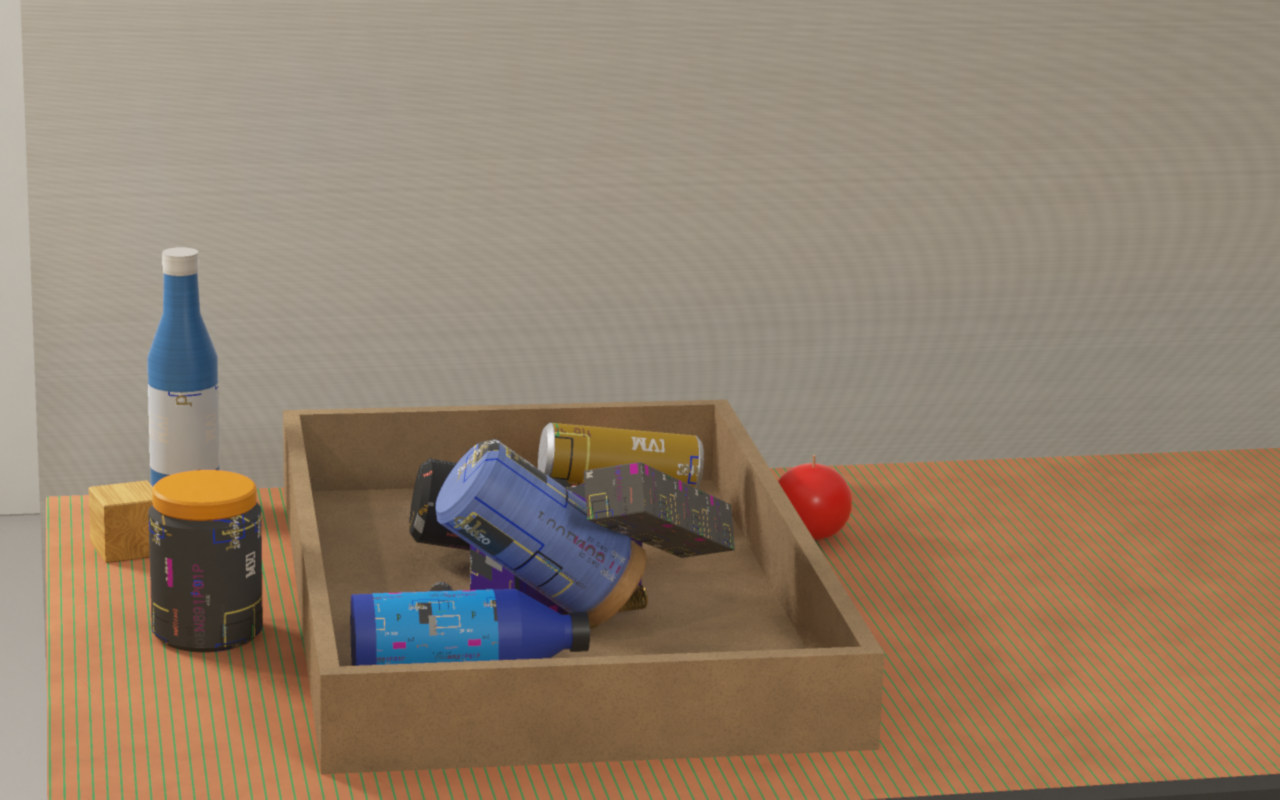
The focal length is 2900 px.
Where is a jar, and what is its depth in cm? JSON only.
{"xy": [539, 532], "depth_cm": 215.5}
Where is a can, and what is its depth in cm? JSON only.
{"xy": [615, 449], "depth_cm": 242.8}
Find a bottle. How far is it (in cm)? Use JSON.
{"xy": [460, 627], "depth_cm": 213.9}
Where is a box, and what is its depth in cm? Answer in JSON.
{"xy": [658, 510], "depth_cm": 214.0}
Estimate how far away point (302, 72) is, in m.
2.841
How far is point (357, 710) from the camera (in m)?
2.011
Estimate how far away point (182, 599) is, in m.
2.207
